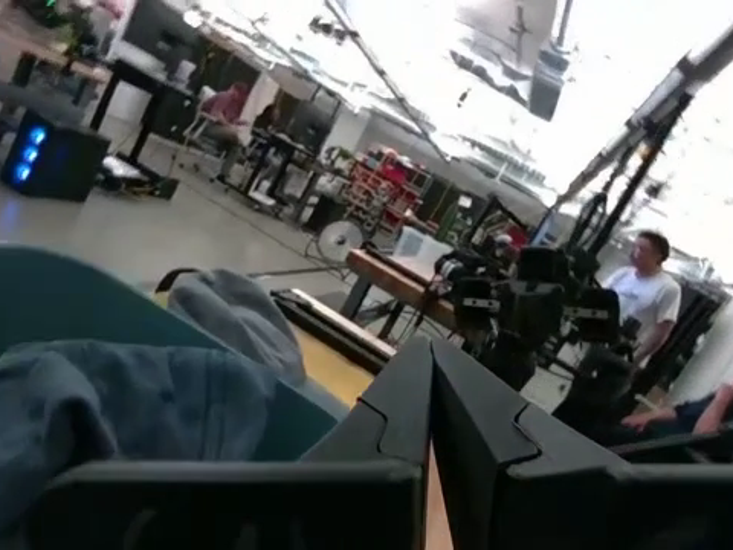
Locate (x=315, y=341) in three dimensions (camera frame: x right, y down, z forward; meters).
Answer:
(-0.083, 0.109, 0.819)

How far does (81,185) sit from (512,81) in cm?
393.2

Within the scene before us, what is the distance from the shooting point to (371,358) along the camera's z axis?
82.0 centimetres

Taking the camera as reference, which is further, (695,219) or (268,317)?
(695,219)

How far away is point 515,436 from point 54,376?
0.243 m

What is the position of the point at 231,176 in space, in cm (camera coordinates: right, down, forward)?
(-157.7, -115.5, 588.7)

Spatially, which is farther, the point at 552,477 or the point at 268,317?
the point at 268,317

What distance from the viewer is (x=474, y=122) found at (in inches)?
208.54

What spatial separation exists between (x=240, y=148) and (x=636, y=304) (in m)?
4.558

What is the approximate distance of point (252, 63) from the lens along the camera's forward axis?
18.013ft

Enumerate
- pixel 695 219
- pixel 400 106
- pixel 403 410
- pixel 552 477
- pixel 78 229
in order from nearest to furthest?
pixel 552 477 → pixel 403 410 → pixel 78 229 → pixel 695 219 → pixel 400 106

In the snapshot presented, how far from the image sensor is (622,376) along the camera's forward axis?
1.727 metres

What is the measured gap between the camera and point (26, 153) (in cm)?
318.5

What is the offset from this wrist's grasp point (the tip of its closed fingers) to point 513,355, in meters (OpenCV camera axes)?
(0.201, 0.097, 0.605)

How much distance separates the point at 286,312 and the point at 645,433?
8.578 feet

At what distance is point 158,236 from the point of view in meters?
3.670

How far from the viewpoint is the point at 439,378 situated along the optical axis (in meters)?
0.087

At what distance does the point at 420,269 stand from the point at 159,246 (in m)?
2.140

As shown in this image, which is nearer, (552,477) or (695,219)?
(552,477)

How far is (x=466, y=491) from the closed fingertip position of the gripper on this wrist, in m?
0.037

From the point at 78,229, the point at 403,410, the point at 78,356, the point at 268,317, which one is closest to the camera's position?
the point at 403,410

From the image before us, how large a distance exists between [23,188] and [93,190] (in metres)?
0.704

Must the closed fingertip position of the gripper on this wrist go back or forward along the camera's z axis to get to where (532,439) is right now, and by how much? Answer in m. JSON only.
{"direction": "back", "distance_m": 0.046}

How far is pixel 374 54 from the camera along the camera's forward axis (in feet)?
17.552

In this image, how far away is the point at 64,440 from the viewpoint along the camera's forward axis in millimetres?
207

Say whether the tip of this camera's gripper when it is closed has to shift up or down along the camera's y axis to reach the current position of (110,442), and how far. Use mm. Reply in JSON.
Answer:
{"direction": "down", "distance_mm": 50}

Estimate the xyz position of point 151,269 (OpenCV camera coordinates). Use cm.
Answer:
(-130.8, -3.2, 307.9)
